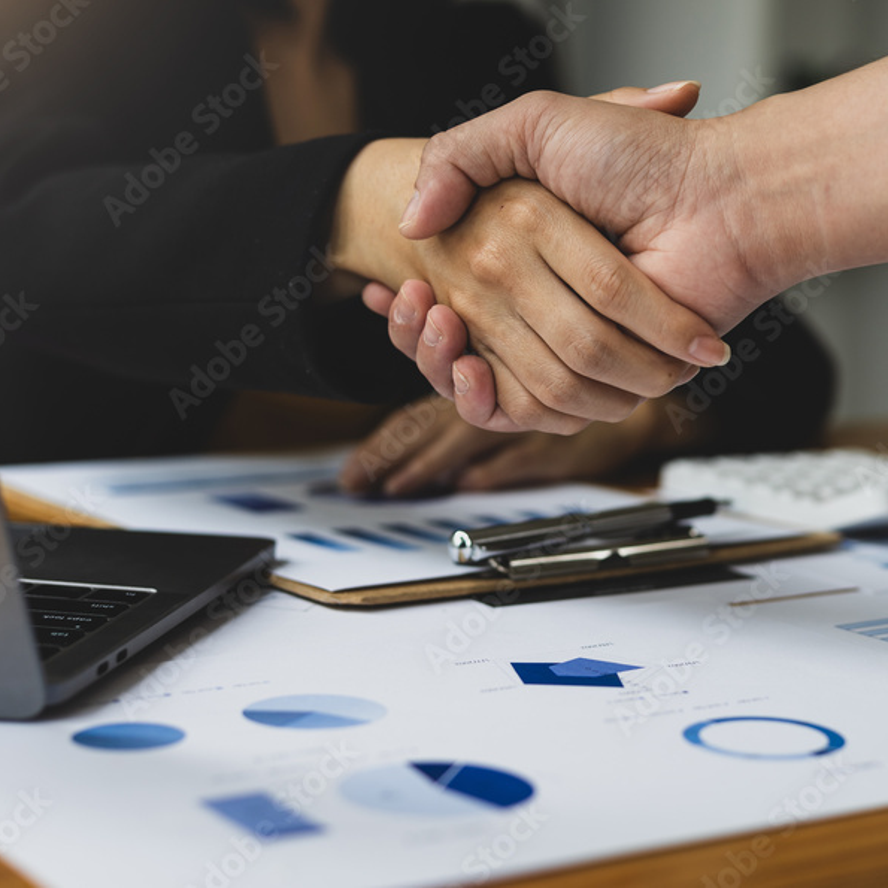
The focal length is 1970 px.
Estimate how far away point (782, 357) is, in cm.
130.7
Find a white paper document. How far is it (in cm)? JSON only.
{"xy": [294, 512], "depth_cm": 99.2}
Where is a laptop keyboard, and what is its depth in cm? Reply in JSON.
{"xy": [73, 611], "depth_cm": 73.4}
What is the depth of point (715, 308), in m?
0.917
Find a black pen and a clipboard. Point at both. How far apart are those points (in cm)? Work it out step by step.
Black pen: at (572, 527), depth: about 87.3 cm
Clipboard: at (470, 579), depth: about 83.2 cm
Offset in the image plane: about 4.7 cm
Depth offset = 87.3 - 83.2 = 4.1 cm
Distance = sqrt(offset in the image plane^2 + depth offset^2) = sqrt(4.7^2 + 4.1^2) = 6.2 cm
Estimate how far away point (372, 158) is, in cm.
96.0
